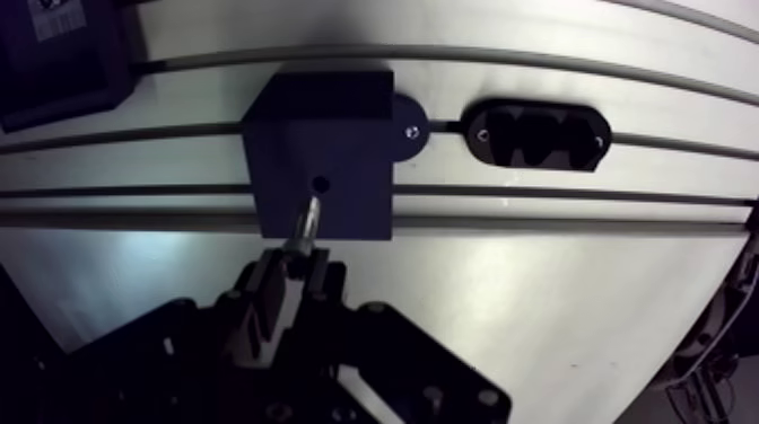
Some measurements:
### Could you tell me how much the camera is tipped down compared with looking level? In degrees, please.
55°

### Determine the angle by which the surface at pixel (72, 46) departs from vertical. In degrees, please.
86°

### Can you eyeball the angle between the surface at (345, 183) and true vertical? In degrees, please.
88°

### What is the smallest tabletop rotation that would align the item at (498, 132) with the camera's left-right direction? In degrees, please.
11°

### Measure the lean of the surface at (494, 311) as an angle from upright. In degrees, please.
90°

